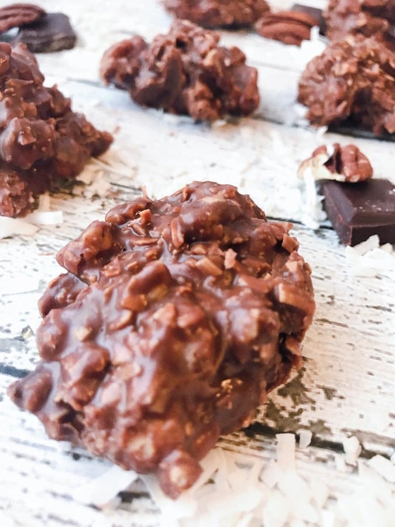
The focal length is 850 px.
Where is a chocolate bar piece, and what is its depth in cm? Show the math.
Location: (48, 34)
Edge pixels: (14, 39), (74, 30)
Size in the image = √((74 − 14)² + (39 − 30)²) = 61 px
Physical size ≈ 2.3 cm
Distance from the camera = focal length × physical size / size in the image = 850 × 2.3 / 61 = 32.0 cm
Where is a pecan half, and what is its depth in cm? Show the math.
Location: (337, 164)
Edge pixels: (301, 164), (371, 165)
Size in the image = √((371 − 301)² + (165 − 164)²) = 70 px
Physical size ≈ 2.2 cm
Distance from the camera = focal length × physical size / size in the image = 850 × 2.2 / 70 = 26.7 cm
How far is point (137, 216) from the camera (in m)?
0.215
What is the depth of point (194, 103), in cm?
29.4
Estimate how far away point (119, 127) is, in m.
0.296
